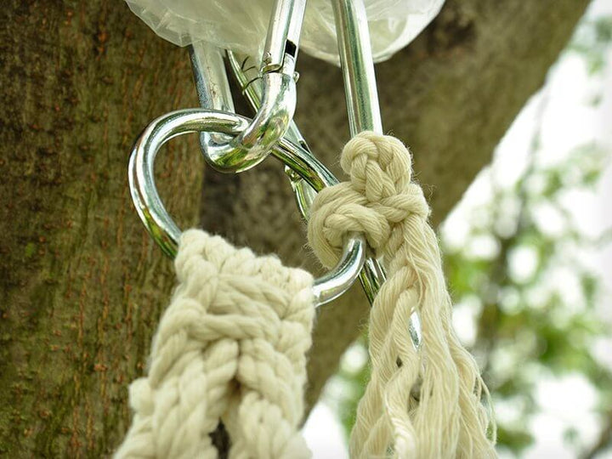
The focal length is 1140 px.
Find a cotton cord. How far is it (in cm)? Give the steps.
Location: (400, 370)
Edges: (359, 135), (439, 456)
Size in the image = √((439 − 359)² + (456 − 135)²) = 331 px
True size ≈ 10.7 cm
Depth = focal length × true size ÷ size in the image = 1140 × 10.7 ÷ 331 = 36.9 cm
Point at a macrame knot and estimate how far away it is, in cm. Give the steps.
Location: (367, 198)
Edges: (321, 261), (403, 144)
Size in the image = √((403 − 321)² + (261 − 144)²) = 143 px
True size ≈ 4.8 cm
Depth = focal length × true size ÷ size in the image = 1140 × 4.8 ÷ 143 = 38.3 cm
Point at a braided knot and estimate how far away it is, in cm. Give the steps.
Location: (226, 357)
Edges: (195, 456), (257, 257)
Size in the image = √((257 − 195)² + (456 − 257)²) = 208 px
True size ≈ 6.0 cm
Depth = focal length × true size ÷ size in the image = 1140 × 6.0 ÷ 208 = 32.9 cm
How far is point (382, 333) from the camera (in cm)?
37.1
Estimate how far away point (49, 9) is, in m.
0.507
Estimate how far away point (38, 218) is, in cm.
50.7
